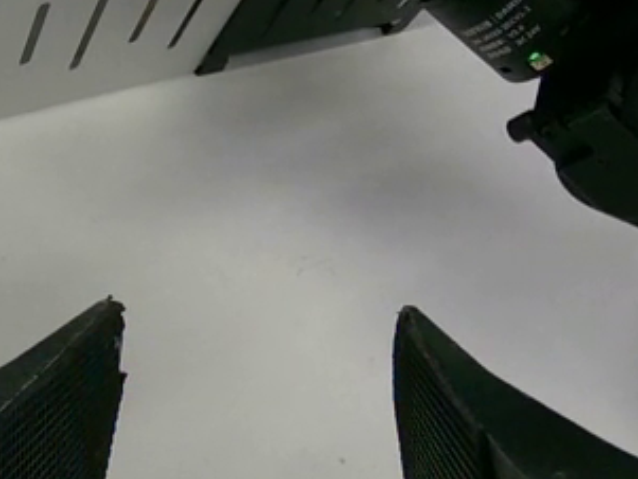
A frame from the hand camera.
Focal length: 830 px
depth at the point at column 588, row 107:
28.5cm
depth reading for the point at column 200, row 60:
50.4cm
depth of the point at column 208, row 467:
41.6cm
